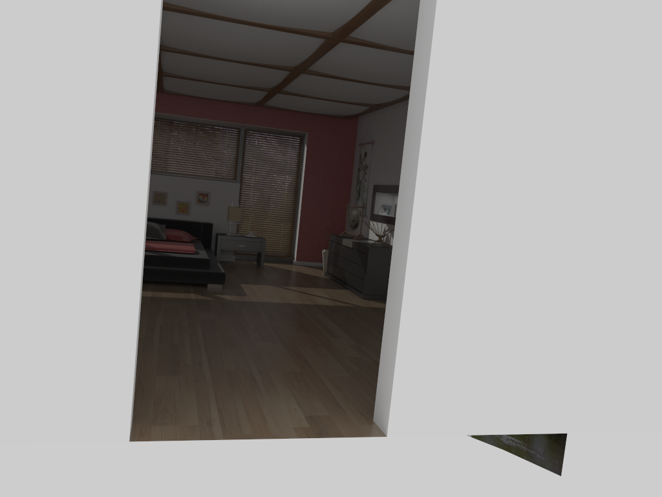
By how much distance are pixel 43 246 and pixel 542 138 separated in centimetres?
235

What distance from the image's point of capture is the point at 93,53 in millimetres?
2277

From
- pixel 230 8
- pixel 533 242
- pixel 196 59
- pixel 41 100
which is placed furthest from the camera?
pixel 196 59

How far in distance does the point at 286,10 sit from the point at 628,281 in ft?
8.75

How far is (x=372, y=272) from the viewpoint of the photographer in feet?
21.9

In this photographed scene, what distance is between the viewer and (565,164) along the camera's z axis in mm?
2914

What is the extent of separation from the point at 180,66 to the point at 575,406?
503 centimetres

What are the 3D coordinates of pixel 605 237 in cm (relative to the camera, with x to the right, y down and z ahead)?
(145, -6, 303)

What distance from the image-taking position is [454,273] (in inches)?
111

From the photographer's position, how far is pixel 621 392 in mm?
3175

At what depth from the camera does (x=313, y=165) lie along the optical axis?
29.8 feet

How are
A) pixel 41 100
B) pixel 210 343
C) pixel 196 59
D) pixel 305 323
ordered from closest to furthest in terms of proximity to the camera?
pixel 41 100, pixel 210 343, pixel 305 323, pixel 196 59

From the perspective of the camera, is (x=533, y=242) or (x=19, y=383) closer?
(x=19, y=383)

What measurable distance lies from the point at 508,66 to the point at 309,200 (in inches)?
255

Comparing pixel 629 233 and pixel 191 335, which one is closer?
pixel 629 233

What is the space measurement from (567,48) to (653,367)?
181cm

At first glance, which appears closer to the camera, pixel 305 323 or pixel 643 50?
pixel 643 50

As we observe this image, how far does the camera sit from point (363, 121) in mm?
8935

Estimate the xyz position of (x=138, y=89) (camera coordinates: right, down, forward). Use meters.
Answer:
(-0.78, -0.65, 2.34)

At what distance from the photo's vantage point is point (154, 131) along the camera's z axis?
28.1 feet

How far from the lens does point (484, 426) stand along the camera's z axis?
2963 mm

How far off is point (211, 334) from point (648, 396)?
117 inches

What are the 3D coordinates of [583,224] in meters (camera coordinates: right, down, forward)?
(1.31, -0.12, 2.98)
